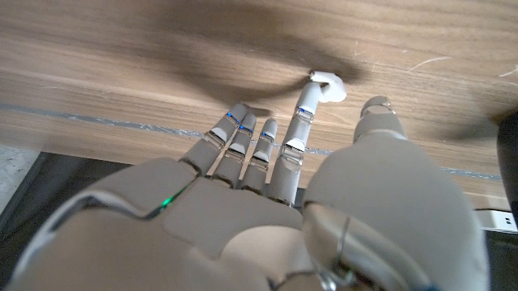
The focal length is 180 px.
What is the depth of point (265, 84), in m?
0.161
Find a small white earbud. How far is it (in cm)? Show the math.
Location: (327, 89)
Edges: (328, 73), (328, 102)
Size in the image = 102 - 73 = 29 px
Real size ≈ 2.4 cm
Depth = focal length × real size / size in the image = 180 × 2.4 / 29 = 14.9 cm
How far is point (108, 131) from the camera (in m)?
0.291
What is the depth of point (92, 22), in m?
0.126
